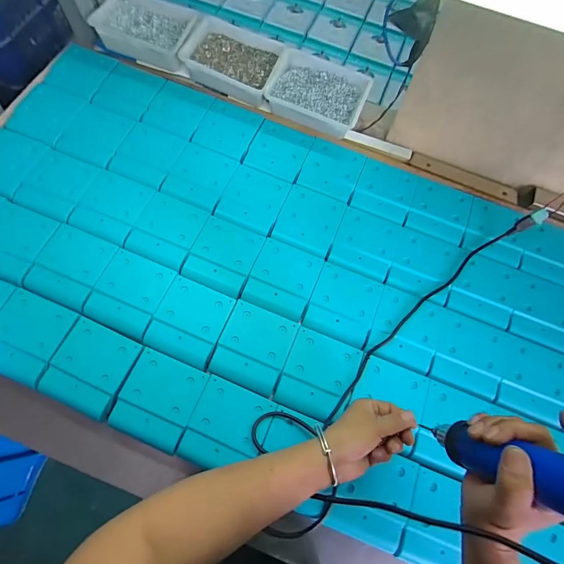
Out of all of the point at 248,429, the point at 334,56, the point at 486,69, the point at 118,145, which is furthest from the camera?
the point at 334,56

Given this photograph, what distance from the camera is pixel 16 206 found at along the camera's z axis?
1.809ft

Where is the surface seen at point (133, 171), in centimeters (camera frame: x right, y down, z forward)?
(-25.6, -19.0, 58.5)

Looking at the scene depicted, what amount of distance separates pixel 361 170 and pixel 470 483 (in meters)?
0.49

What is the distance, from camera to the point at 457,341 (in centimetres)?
51.6

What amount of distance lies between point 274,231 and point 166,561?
16.91 inches

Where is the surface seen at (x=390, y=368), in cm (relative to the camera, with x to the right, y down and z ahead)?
(15.9, 12.6, 49.7)

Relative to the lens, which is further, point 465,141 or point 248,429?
point 465,141

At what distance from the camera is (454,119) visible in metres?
0.60

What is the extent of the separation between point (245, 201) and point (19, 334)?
1.261ft

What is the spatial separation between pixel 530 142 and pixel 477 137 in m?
0.08

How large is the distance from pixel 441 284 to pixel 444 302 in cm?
3.0

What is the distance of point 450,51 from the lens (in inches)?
20.87

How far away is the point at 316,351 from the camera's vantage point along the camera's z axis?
501mm

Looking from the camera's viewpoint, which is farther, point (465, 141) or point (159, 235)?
point (465, 141)

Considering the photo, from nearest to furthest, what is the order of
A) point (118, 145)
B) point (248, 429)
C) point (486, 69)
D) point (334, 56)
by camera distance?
point (248, 429) → point (486, 69) → point (118, 145) → point (334, 56)

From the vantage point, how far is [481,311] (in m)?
0.54

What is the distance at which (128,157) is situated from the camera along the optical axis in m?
0.59

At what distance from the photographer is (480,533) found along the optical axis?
0.921 ft

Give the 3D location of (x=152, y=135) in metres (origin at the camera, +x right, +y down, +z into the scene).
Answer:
(-0.232, -0.264, 0.613)

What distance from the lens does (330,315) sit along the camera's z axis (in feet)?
1.72

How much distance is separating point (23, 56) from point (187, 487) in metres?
0.89

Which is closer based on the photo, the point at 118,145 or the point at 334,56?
the point at 118,145
